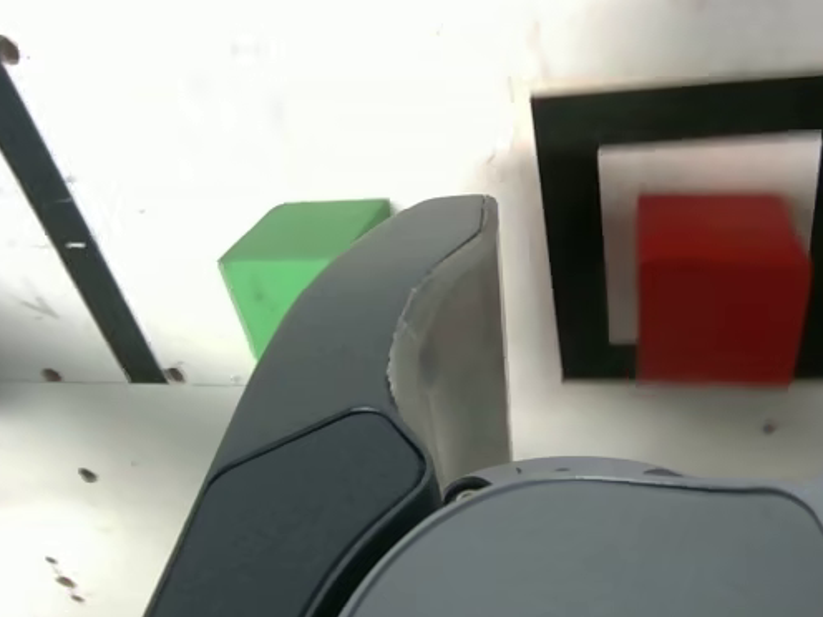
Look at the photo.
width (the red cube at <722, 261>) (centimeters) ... 4.1
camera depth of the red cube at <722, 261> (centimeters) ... 15.8
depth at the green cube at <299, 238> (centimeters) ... 19.2
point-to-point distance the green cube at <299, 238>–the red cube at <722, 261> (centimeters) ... 11.8
